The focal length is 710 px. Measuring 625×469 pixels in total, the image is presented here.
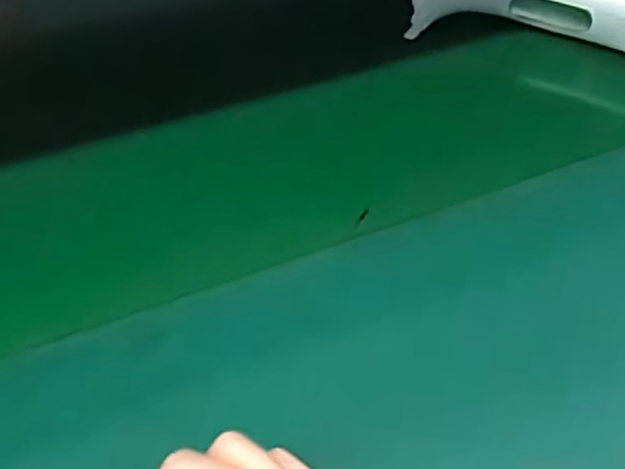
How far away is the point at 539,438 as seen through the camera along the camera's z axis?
28.89 inches

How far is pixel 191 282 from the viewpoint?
49.8cm

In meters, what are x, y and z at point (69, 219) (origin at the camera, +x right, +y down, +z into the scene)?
(-0.153, -0.010, 0.459)

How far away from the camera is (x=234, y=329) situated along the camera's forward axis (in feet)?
1.734

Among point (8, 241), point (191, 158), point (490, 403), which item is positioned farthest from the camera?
point (490, 403)

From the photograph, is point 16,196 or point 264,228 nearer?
point 16,196

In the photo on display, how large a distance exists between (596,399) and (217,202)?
44.8 cm

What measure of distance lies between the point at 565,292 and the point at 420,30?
1.125ft

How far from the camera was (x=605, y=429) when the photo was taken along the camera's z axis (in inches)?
27.53

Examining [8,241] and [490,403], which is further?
[490,403]

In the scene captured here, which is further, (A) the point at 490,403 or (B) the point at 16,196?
(A) the point at 490,403

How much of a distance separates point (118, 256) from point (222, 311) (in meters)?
0.085

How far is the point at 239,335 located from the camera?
53.5 centimetres

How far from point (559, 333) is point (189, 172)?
0.432 m

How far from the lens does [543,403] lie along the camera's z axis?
0.728 metres

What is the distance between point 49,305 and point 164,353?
0.087 metres

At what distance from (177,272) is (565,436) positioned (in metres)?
0.451

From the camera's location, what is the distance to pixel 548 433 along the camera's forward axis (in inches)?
28.65

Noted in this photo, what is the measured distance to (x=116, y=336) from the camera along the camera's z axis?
0.482 m

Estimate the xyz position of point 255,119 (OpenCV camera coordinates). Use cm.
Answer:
(-3.9, -8.1, 50.0)

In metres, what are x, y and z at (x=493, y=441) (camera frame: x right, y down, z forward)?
(0.193, 0.220, 0.754)

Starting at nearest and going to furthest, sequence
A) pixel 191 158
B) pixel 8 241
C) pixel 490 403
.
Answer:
1. pixel 8 241
2. pixel 191 158
3. pixel 490 403

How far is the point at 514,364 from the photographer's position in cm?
74.4
